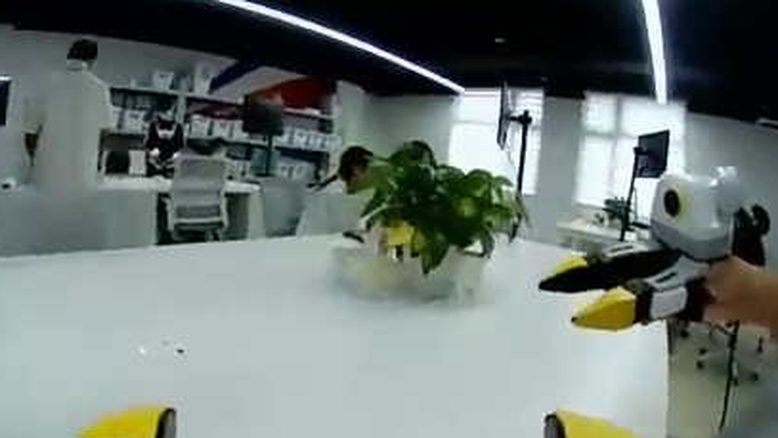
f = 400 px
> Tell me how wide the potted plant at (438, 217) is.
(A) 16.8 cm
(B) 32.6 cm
B
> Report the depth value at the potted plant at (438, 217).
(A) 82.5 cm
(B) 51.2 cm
A
